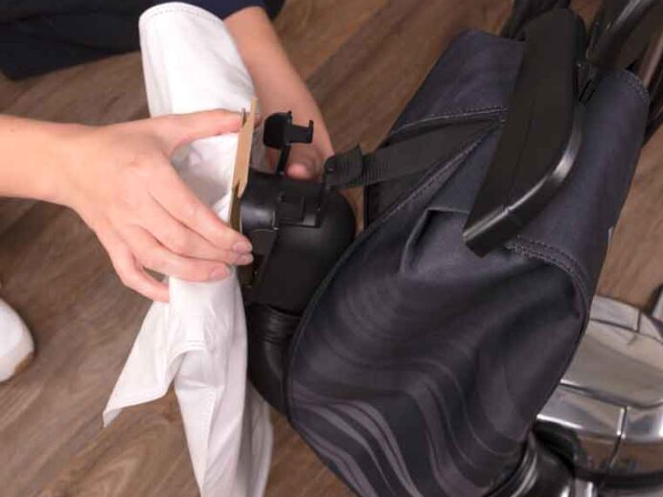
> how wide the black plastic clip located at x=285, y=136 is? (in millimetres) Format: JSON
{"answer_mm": 36}
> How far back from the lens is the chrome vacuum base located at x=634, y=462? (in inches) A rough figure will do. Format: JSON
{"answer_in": 70}
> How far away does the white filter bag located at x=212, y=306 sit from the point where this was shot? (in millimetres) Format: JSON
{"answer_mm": 1267}
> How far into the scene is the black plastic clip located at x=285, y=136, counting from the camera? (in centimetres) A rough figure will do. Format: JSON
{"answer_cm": 130}
